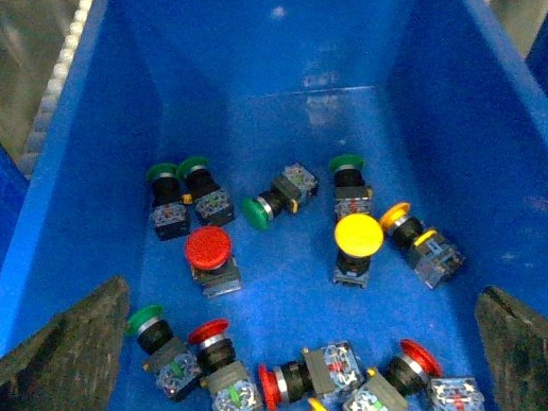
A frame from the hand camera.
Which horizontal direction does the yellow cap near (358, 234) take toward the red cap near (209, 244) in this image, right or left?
Left
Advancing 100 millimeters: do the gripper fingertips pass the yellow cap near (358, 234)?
No
